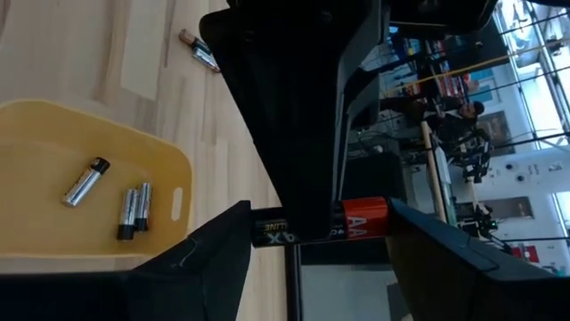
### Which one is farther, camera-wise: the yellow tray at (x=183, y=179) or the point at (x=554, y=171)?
The point at (x=554, y=171)

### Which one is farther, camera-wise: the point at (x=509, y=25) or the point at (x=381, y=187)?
The point at (x=509, y=25)

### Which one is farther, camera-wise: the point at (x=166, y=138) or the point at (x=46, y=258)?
The point at (x=166, y=138)

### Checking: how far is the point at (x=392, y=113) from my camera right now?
3.14 m

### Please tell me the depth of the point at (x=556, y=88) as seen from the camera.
3.31 m

